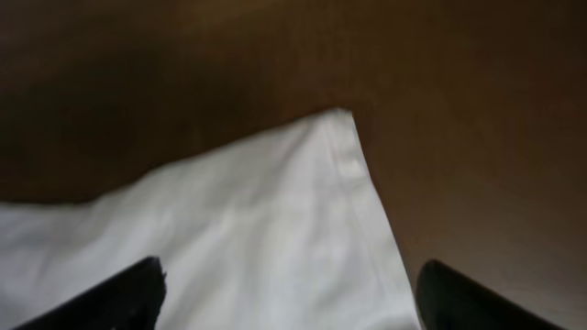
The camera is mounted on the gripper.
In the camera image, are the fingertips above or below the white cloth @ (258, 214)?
below
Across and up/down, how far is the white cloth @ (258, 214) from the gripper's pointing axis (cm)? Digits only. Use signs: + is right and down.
[-2.6, 6.1]
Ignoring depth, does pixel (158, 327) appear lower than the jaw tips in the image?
yes
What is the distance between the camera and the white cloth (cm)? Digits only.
23.1
